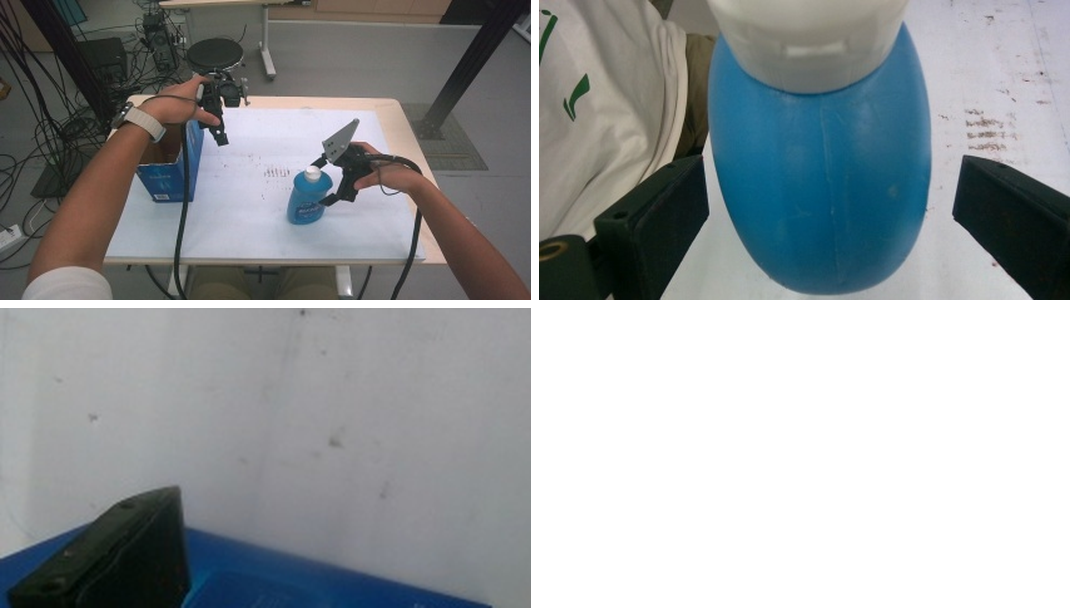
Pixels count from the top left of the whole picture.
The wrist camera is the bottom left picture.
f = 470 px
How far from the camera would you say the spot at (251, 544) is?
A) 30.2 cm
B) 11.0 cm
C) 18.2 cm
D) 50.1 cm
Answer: A
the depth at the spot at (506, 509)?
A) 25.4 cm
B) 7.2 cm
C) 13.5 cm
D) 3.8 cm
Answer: A
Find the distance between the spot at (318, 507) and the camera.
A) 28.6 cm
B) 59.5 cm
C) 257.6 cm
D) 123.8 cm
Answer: A
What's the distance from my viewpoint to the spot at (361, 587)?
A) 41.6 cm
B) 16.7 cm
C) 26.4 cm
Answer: C
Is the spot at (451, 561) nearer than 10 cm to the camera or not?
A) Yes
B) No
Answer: B
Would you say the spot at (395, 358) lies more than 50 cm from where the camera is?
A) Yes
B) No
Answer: B
